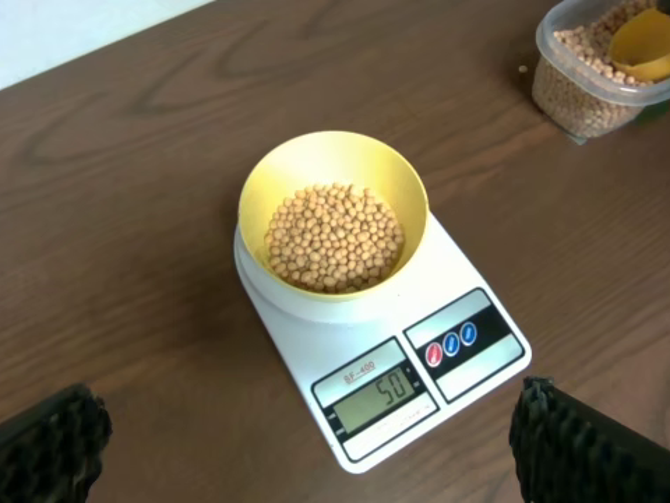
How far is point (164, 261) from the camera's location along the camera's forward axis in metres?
0.360

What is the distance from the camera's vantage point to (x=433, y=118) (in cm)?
43.1

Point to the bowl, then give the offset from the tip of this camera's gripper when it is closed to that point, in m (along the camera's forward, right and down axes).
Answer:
[399, 182], offset (0.215, 0.050, -0.081)

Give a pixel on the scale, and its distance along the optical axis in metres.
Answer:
(344, 350), 0.309 metres

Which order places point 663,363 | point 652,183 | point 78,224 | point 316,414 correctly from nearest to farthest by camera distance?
point 316,414
point 663,363
point 78,224
point 652,183

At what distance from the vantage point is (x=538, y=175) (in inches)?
15.84

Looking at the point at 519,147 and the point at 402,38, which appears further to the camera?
the point at 402,38

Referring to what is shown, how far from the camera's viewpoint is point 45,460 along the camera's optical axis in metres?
0.078

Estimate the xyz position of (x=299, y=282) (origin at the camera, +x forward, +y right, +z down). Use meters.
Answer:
(0.301, -0.024, 0.021)

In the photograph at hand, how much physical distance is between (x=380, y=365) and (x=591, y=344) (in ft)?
0.514

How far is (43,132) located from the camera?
41.8cm

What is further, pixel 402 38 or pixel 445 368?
pixel 402 38

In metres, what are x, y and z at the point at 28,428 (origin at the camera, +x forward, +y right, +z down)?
(0.074, -0.052, 0.030)

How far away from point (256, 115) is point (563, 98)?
0.273 meters

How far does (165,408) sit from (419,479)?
17.8 cm

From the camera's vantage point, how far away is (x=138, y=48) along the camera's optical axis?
0.469 m

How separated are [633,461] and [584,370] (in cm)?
29.4

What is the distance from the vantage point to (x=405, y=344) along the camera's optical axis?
0.313 m

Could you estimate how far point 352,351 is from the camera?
1.012 feet
